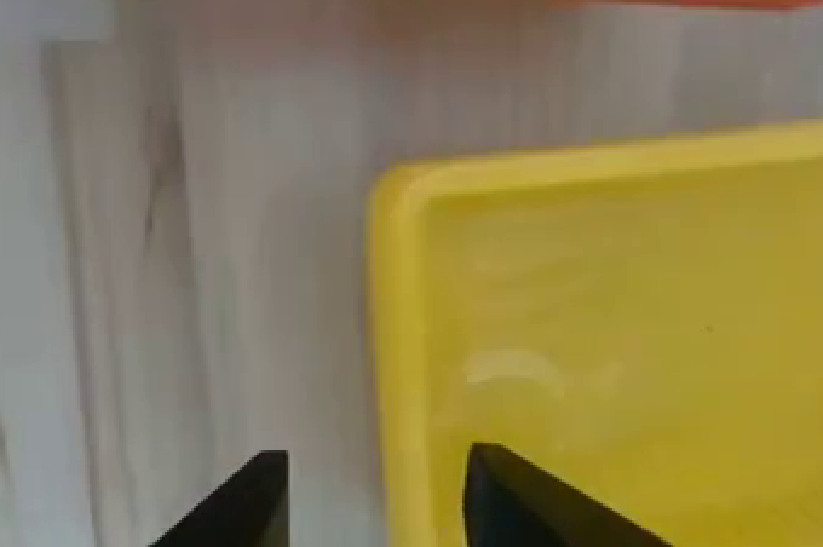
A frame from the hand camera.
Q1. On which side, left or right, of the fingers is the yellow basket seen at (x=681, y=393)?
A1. Right

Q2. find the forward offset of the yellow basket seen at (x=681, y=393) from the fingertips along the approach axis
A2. 0.124 metres

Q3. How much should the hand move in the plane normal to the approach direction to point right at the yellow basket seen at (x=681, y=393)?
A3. 0.105 metres to the right and 0.042 metres down

